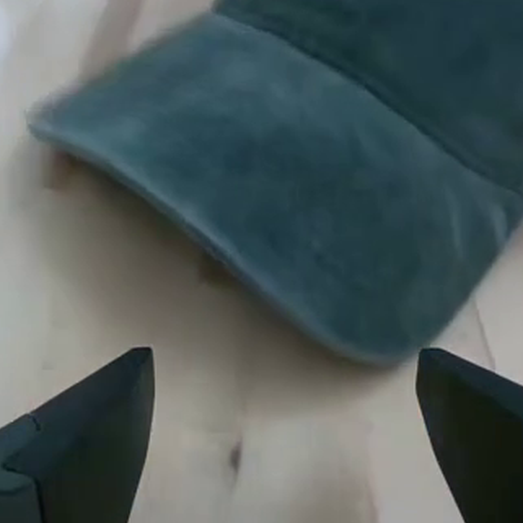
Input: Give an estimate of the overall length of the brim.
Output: 12.7 cm
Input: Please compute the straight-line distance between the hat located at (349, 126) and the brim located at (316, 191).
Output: 2.6 cm
